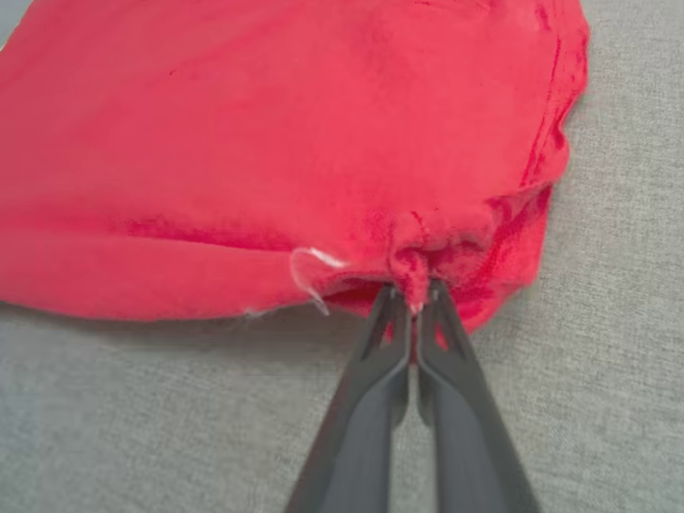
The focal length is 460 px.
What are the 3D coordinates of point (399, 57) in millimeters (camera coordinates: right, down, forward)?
(28, -98, 223)

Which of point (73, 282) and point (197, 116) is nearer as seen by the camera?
point (73, 282)

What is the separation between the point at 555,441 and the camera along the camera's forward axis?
0.431 ft

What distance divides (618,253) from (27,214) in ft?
0.833

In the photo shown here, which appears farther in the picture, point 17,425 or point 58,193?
point 58,193

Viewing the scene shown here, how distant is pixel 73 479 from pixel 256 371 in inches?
2.78

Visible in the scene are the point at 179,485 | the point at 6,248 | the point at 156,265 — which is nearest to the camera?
the point at 179,485

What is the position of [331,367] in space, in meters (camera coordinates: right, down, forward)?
(-0.004, 0.039, 0.162)

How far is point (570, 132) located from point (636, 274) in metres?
0.076

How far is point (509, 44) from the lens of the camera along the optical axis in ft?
0.716

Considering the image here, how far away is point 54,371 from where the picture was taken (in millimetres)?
191

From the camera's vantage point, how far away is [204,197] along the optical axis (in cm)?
20.3

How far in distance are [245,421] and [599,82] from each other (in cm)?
21.9

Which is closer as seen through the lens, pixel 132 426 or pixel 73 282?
pixel 132 426

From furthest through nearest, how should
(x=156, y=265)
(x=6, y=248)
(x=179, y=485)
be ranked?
(x=6, y=248), (x=156, y=265), (x=179, y=485)

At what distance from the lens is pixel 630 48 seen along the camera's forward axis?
22.6cm

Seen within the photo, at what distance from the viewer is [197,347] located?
179 mm

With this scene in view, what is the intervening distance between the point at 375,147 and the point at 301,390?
4.00 inches

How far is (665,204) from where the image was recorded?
164 mm

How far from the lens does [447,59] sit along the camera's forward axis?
0.218 meters

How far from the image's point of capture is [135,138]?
244 mm

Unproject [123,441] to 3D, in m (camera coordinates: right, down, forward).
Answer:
(-0.075, 0.064, 0.169)

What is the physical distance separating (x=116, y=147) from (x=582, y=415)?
24.0 centimetres
